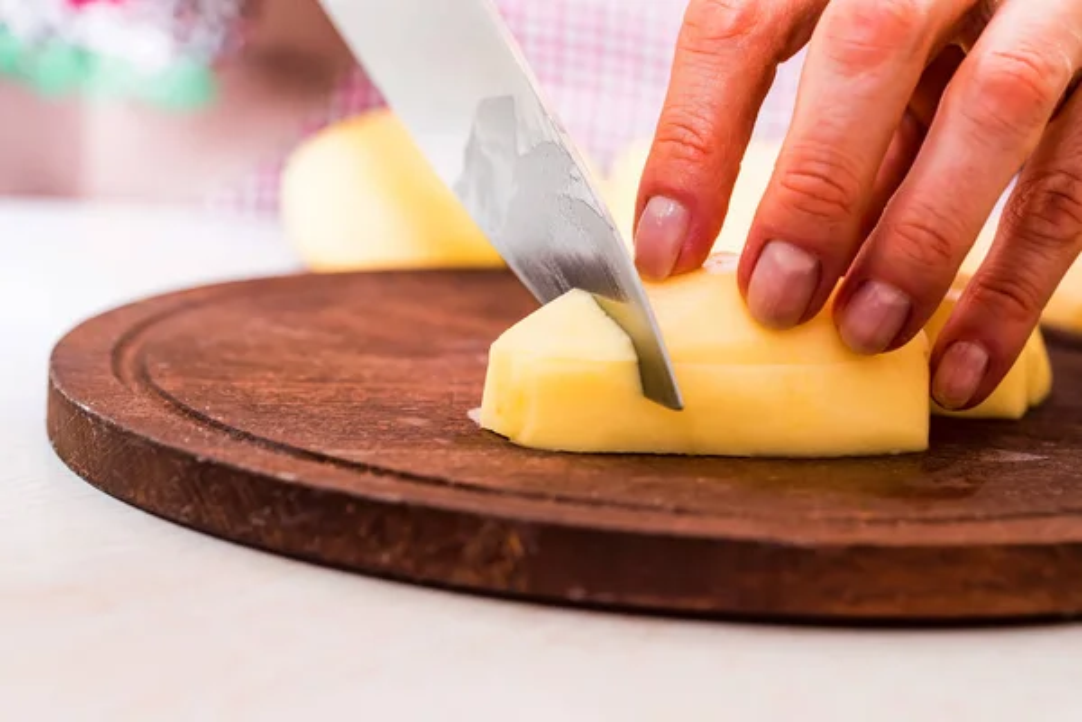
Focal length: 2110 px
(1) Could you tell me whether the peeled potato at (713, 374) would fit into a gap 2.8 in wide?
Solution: Yes.
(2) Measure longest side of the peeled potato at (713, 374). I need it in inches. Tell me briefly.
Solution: Best guess, 3.0 in.
